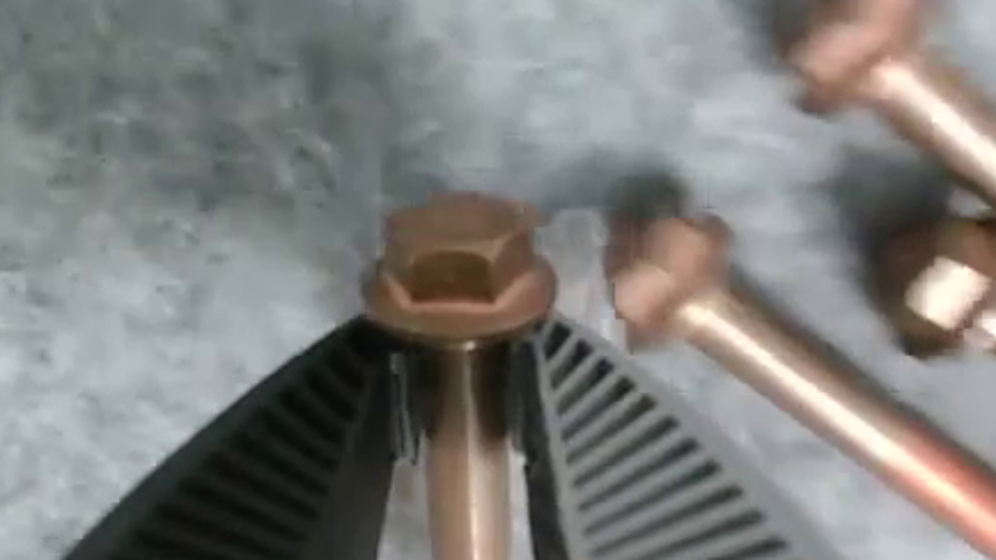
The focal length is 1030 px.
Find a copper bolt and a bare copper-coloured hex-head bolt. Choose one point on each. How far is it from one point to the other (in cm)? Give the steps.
Copper bolt: at (861, 56), depth: about 12.8 cm
Bare copper-coloured hex-head bolt: at (673, 297), depth: about 13.6 cm
Gap in the image plane: about 3.7 cm
Depth gap = 13.6 - 12.8 = 0.8 cm
Distance = sqrt(gap in the image plane^2 + depth gap^2) = sqrt(3.7^2 + 0.8^2) = 3.8 cm
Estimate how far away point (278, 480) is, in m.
0.099
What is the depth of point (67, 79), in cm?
14.7
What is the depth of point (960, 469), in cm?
14.5
